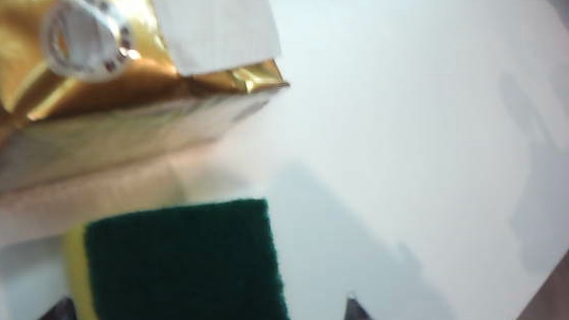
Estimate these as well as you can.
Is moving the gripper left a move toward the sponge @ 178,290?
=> Yes
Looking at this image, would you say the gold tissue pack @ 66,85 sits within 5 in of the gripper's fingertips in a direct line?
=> Yes
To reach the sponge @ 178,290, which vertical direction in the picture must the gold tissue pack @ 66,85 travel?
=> Down
